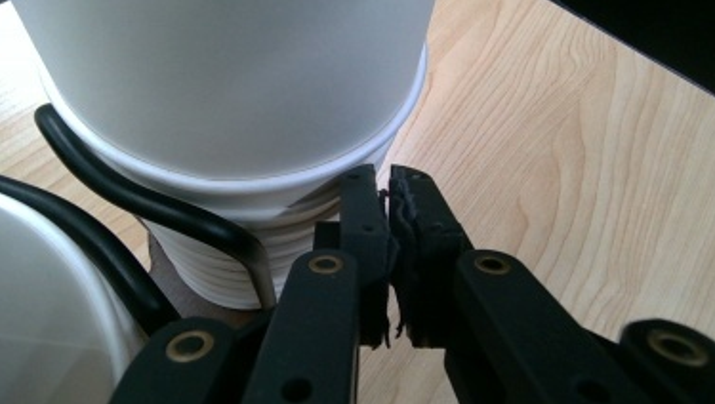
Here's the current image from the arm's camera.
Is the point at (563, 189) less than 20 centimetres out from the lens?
nope

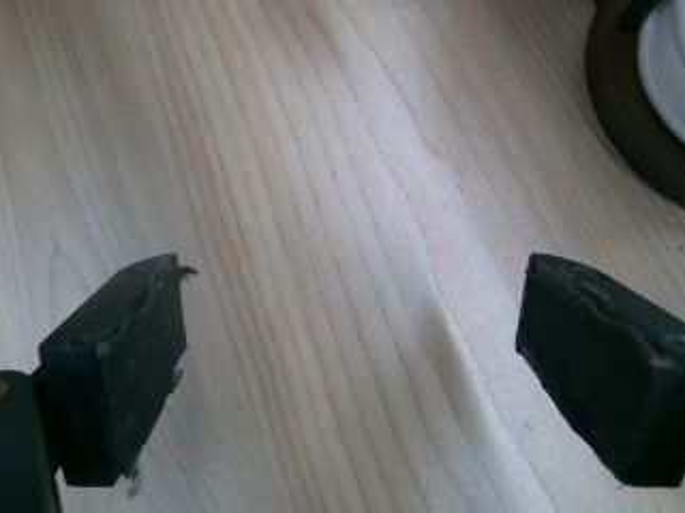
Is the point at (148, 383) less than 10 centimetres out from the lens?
yep

